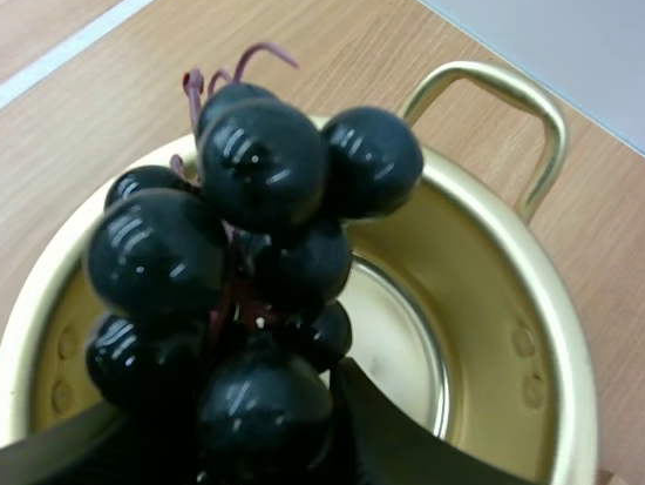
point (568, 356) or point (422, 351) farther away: Point (422, 351)
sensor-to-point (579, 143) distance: 9 inches
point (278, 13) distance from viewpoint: 10 inches
